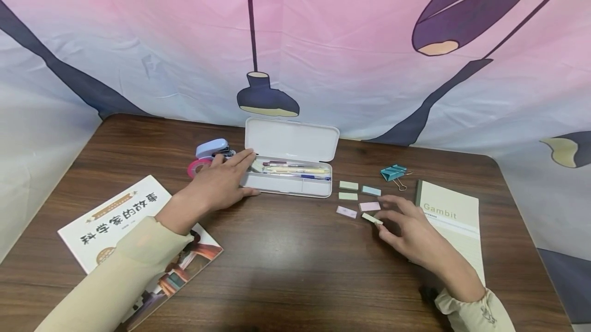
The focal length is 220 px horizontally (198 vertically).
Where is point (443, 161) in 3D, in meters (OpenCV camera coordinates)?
(0.363, -0.011, 0.558)

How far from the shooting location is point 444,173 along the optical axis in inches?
21.14

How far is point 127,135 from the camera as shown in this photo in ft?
1.626

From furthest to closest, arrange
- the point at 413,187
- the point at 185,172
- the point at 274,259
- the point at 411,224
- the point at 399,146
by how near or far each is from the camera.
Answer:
the point at 399,146, the point at 413,187, the point at 185,172, the point at 274,259, the point at 411,224

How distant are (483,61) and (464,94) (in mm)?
74

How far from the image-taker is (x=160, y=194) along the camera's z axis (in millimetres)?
425

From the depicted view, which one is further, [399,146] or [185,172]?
[399,146]

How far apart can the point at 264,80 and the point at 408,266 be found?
0.455 metres

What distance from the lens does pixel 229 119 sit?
19.38 inches

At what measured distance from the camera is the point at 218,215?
0.433 meters

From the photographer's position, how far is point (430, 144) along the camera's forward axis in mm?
542

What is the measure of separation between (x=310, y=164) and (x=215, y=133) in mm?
245

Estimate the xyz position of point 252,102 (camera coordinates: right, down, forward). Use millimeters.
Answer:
(-90, -124, 387)

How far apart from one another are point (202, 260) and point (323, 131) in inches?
14.07

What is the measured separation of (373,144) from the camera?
572mm

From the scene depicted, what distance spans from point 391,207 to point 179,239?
1.250 ft

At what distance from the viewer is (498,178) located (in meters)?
0.549

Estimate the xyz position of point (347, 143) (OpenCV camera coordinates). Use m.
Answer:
(0.117, -0.064, 0.568)

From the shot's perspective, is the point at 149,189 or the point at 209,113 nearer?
the point at 149,189

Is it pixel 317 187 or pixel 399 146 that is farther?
pixel 399 146

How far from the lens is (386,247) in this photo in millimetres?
435

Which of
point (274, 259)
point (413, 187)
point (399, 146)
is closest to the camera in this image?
point (274, 259)

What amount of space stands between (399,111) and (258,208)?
1.148 feet
